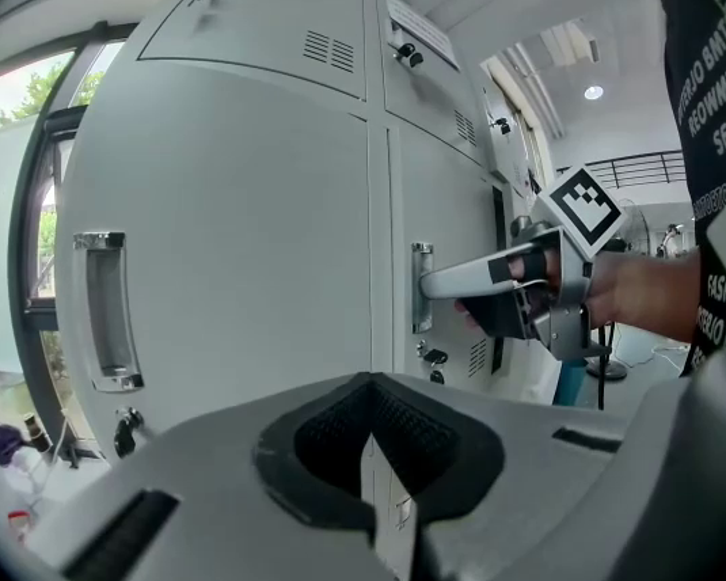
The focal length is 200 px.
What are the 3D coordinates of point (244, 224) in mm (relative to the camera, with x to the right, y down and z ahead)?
(-90, -49, 139)

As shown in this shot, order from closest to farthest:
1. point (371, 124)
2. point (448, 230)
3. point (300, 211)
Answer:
point (300, 211) → point (371, 124) → point (448, 230)

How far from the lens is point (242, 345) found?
5.68 inches

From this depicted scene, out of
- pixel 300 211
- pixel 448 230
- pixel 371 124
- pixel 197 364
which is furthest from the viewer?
pixel 448 230

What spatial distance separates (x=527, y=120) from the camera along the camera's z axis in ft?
10.382

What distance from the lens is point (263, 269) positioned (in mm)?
151

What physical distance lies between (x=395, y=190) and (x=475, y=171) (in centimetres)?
22.8

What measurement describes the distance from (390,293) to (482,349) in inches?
10.56

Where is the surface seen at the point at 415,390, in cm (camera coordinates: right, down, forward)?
(2.5, 4.8, 9.1)

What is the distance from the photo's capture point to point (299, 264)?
0.167 meters

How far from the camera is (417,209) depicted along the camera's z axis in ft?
0.782

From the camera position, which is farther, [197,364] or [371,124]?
[371,124]

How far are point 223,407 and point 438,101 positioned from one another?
0.505 metres

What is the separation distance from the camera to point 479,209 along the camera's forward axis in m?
0.327

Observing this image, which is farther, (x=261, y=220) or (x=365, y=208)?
(x=365, y=208)

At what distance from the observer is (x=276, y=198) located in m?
0.151

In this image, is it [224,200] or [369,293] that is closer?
[224,200]

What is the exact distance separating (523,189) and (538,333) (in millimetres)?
593

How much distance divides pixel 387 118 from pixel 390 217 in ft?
0.444

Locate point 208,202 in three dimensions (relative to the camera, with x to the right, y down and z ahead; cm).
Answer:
(-11.3, -6.1, 12.1)

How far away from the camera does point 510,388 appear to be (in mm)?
514

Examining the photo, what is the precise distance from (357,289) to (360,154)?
0.477ft

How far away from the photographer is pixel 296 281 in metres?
0.167
